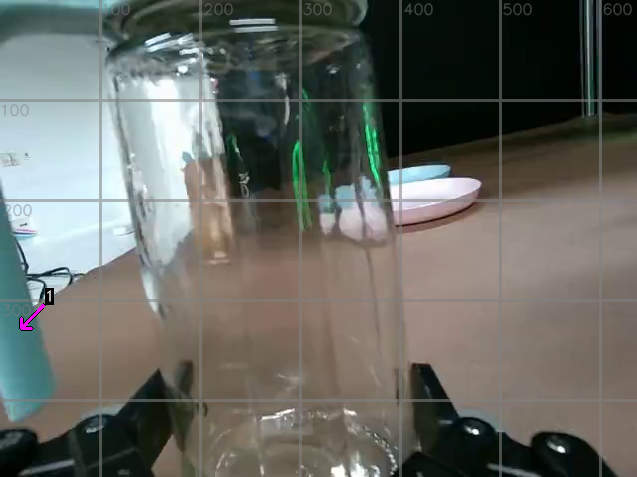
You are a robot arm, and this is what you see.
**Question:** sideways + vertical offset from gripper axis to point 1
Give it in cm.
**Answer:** 8.3 cm to the left, 3.0 cm up

